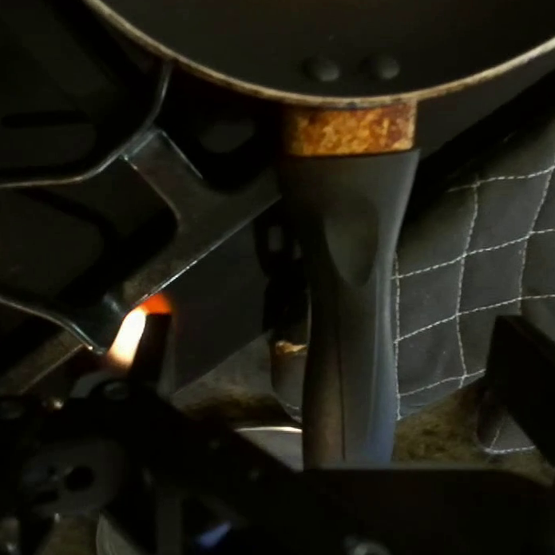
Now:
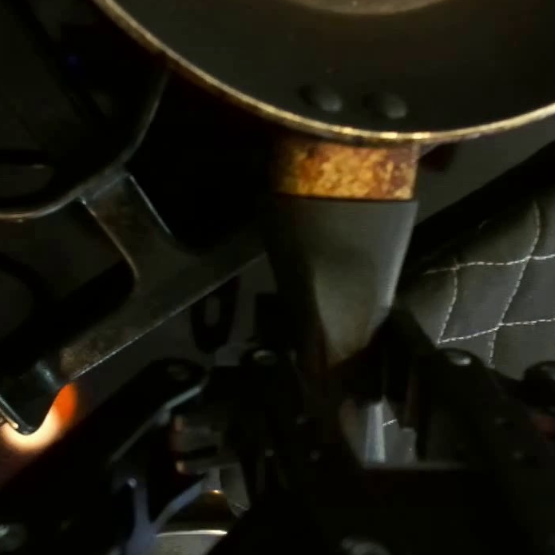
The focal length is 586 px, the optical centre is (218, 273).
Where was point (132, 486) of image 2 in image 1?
on the gripper
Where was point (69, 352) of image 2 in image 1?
[129, 285]
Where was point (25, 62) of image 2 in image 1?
[61, 44]
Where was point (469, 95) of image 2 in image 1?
[442, 38]
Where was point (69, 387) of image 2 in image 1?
[135, 310]
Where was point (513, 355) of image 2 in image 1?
[544, 262]
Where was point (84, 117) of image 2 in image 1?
[116, 86]
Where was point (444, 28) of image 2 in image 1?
out of view
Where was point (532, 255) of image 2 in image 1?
out of view
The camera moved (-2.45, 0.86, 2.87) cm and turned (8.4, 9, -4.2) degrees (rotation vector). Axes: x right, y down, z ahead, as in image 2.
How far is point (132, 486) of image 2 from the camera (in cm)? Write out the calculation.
Same point in image 1: it moves with the camera, so can't triangulate
Depth ≈ 9.8 cm
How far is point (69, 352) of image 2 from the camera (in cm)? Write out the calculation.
Same point in image 1: (129, 285)
Lens distortion: small
Corrected for the turn = (129, 285) rotated by (-8.4, -9, 4.2) degrees = (26, 364)
Parallax in x = 26 - 69 = -43 px
Pixels from centre = 26 - 218 = -192 px
Depth = (focal length × move right - pixels from centre × move ahead) / parallax = (586 × (-2.45) - (-192) × 2.87) / (-43) = (-1435.7 - (-551.04)) / (-43) = -884.66 / (-43) = 20.6 cm
